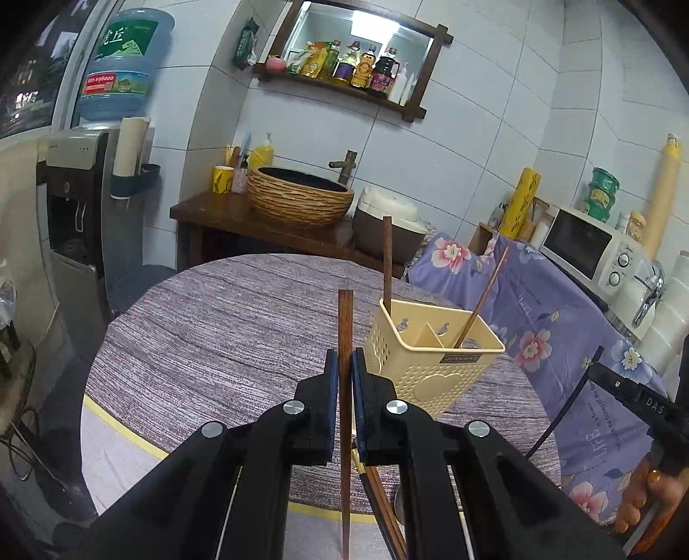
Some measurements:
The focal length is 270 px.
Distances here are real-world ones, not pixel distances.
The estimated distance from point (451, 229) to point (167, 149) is 1.30 metres.
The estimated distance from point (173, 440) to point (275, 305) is 0.29 metres.
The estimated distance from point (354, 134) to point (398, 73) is 0.35 metres.
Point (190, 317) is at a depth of 0.35 metres.
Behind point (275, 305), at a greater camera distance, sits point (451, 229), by 0.81 metres.
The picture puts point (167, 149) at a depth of 0.64 metres.
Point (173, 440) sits 0.19 metres from the camera.
